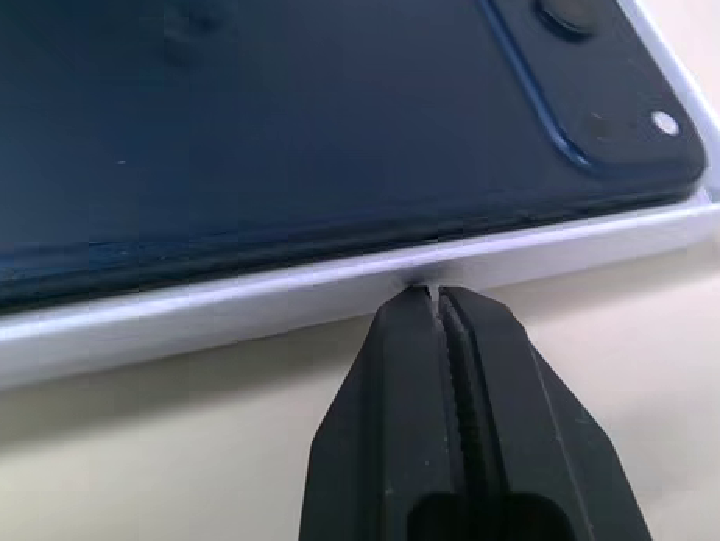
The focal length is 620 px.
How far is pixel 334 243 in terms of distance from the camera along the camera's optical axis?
89mm

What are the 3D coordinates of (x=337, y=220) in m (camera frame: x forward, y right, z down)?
(0.088, -0.003, -0.007)

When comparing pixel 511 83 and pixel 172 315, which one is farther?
pixel 511 83

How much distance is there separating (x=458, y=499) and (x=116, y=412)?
2.15 inches

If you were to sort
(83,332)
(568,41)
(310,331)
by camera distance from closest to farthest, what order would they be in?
(83,332) → (310,331) → (568,41)

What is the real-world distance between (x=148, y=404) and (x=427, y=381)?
0.150ft

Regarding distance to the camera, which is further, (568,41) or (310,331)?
(568,41)

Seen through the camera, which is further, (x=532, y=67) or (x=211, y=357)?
(x=532, y=67)

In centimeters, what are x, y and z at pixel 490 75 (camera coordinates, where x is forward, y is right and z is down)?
(11.8, 2.5, -3.8)

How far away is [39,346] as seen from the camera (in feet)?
0.256

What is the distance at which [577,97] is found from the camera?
0.121m

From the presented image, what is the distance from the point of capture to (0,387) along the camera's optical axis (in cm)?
8.6

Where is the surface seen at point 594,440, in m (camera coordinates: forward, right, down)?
(0.065, 0.025, 0.018)

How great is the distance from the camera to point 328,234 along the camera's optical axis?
0.088 m

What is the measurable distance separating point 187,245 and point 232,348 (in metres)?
0.021

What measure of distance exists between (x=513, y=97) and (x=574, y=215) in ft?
0.086

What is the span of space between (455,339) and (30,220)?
0.180 feet

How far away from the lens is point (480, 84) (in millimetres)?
115

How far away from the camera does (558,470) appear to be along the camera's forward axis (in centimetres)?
5.9

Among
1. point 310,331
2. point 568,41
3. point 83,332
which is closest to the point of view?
point 83,332

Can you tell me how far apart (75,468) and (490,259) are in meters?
0.070

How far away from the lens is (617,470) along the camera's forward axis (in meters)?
0.062

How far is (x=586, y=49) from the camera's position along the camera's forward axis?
13.0 centimetres
